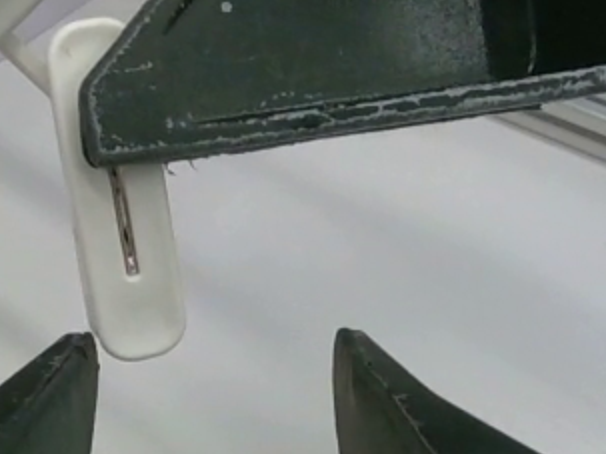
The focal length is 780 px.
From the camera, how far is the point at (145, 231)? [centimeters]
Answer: Somewhere near 12.4 centimeters.
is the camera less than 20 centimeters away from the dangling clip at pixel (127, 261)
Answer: yes
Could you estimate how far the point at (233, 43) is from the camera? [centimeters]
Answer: 12.1 centimeters, roughly.
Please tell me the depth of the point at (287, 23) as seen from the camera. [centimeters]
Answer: 12.3 centimeters.
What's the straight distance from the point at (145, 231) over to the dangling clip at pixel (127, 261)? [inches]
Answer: ~0.2 inches
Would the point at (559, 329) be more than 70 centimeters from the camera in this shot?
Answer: no
